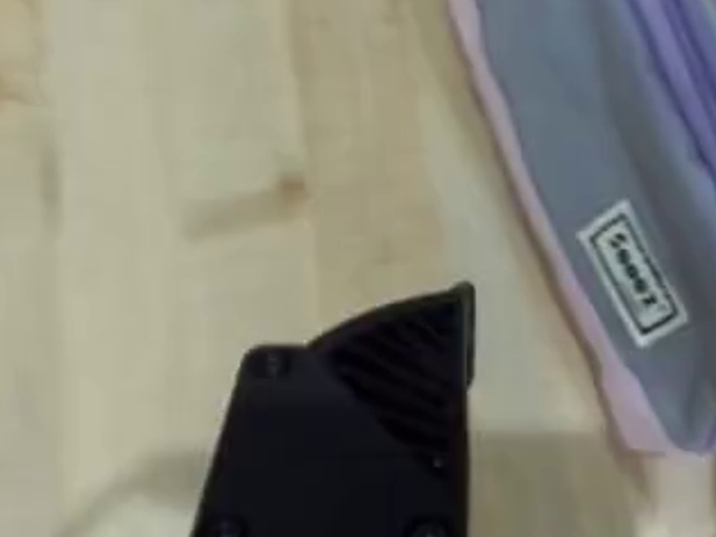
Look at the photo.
Query: What distance is the spot at (291, 442) from the camera at?
Options: 0.148 meters | 0.309 meters
Result: 0.148 meters
Query: Estimate how far from the lens the spot at (363, 32) is.
Options: 0.329 meters | 0.473 meters
Result: 0.329 meters
Query: How far is the spot at (100, 87) from where the picture was taken?
Options: 0.653 meters | 1.289 meters | 0.331 meters
Result: 0.331 meters
Query: Using depth, how far is the spot at (363, 32) from the spot at (436, 78)?
Options: 0.075 meters | 0.035 meters | 0.016 meters | 0.161 meters
Result: 0.035 meters
Query: Depth of the spot at (436, 78) from the viewer?
Options: 0.207 meters | 0.321 meters
Result: 0.321 meters
Query: Distance from camera to the spot at (50, 343): does it exceed 0.2 meters?
Options: Yes | No
Result: Yes
